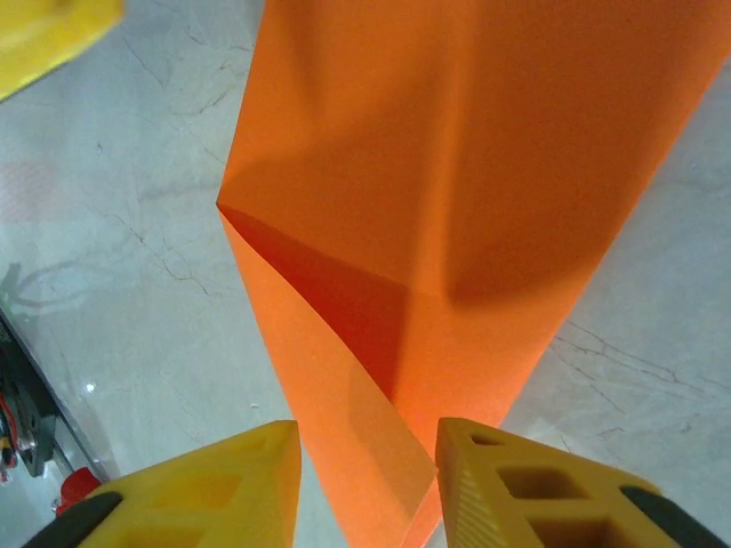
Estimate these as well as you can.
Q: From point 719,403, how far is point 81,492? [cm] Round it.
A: 31 centimetres
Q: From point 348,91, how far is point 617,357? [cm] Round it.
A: 9 centimetres
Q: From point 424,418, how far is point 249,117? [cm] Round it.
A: 11 centimetres
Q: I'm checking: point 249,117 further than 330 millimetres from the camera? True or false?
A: false
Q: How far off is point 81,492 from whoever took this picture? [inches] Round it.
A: 10 inches
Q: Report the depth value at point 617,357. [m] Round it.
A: 0.09 metres
